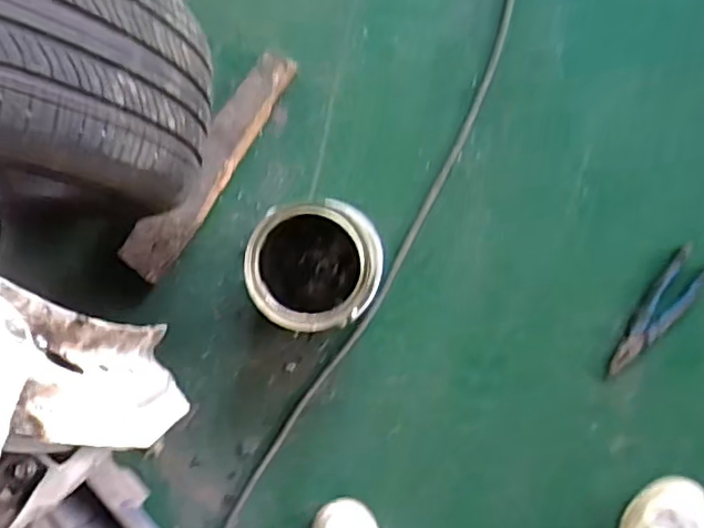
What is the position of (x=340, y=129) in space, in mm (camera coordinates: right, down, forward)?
(-17, -198, 987)

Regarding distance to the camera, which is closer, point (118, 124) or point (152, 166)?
point (118, 124)

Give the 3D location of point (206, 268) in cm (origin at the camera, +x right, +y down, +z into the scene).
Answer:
(-22.0, 0.8, 100.6)

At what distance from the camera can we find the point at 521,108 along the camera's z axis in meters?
0.942

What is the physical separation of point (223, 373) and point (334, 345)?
177 mm

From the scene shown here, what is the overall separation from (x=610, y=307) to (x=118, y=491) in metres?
0.734

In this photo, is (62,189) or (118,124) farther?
(62,189)

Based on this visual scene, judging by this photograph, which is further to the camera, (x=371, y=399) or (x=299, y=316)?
(x=371, y=399)

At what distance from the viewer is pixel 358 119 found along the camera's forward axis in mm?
984

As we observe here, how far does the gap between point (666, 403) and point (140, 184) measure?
912 millimetres

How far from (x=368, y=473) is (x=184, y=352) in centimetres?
33.6

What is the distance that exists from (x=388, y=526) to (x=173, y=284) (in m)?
0.494

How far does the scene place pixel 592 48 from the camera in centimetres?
91.2

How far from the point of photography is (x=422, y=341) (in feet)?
3.204

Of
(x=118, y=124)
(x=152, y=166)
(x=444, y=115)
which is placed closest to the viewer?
(x=118, y=124)

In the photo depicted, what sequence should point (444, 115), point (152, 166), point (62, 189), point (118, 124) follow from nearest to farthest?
point (118, 124)
point (152, 166)
point (62, 189)
point (444, 115)

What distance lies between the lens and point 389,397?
0.982 meters

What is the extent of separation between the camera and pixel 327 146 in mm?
989

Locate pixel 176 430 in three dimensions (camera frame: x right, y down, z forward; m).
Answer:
(-0.271, 0.258, 1.023)

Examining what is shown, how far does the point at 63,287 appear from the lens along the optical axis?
100.4 cm

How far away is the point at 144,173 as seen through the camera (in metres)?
0.625

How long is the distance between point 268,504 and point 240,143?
0.545 m

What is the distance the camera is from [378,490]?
3.367 feet
